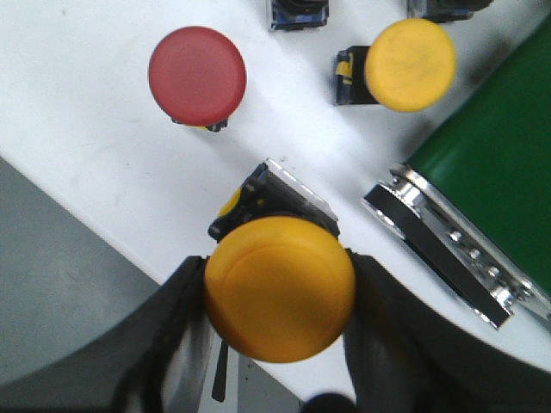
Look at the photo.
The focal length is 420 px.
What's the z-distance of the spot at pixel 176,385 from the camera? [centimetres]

Approx. 7.5 cm.

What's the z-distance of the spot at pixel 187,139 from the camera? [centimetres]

Approx. 24.6 cm.

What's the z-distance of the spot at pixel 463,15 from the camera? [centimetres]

Approx. 22.5 cm.

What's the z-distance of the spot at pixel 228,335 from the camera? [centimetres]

Approx. 10.3 cm.

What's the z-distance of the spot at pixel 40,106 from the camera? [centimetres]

Approx. 23.5 cm.

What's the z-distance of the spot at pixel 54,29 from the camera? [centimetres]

Approx. 22.9 cm.

